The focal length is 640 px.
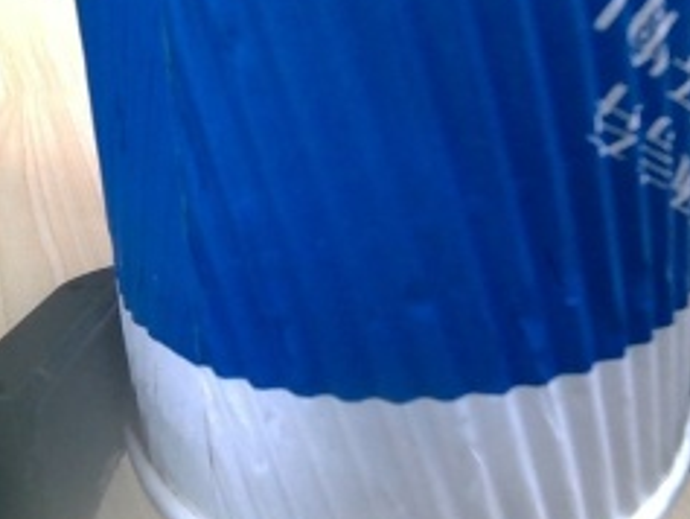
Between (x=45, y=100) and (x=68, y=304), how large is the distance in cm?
28.1

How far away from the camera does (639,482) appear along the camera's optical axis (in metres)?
0.067

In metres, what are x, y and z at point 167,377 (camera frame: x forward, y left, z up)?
(0.064, 0.018, -0.012)

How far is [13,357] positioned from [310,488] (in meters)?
0.036

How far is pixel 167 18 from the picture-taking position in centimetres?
4.9

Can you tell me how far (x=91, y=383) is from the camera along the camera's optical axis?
0.071 m

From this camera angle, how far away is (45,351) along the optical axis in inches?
2.73

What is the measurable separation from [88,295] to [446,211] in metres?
0.052

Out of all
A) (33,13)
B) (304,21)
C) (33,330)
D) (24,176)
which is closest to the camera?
(304,21)

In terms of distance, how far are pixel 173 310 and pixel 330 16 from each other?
0.031 m

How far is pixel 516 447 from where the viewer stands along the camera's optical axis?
5.9cm

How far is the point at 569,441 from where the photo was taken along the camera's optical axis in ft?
0.200

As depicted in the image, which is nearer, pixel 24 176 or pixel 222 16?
pixel 222 16

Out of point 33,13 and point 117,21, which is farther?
point 33,13

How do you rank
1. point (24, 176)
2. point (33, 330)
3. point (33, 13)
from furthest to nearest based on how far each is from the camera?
point (33, 13) > point (24, 176) > point (33, 330)

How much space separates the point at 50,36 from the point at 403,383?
385 mm

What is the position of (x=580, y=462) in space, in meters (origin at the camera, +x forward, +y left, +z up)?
(0.062, -0.023, -0.020)

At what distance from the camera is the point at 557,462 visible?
0.061 metres

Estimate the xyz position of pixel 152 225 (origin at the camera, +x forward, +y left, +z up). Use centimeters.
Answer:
(6.0, 1.8, 0.3)

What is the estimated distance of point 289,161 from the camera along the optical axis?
0.051 m

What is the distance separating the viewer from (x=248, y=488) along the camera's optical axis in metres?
0.063

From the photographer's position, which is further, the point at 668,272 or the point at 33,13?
the point at 33,13
